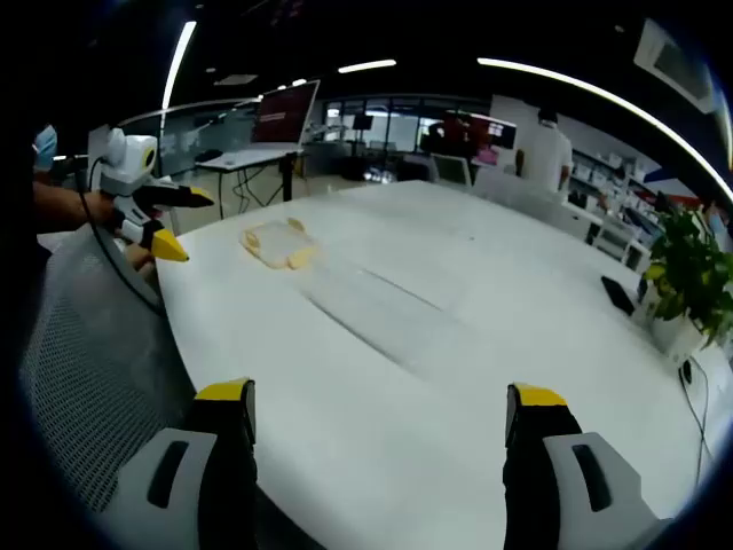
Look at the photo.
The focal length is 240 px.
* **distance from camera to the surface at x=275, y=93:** 654 millimetres
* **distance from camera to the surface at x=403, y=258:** 424 millimetres
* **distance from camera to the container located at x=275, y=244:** 419 millimetres
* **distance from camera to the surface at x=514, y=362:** 240 millimetres
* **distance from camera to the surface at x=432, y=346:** 257 millimetres
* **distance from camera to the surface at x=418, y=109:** 3894 millimetres
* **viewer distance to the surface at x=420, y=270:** 394 millimetres
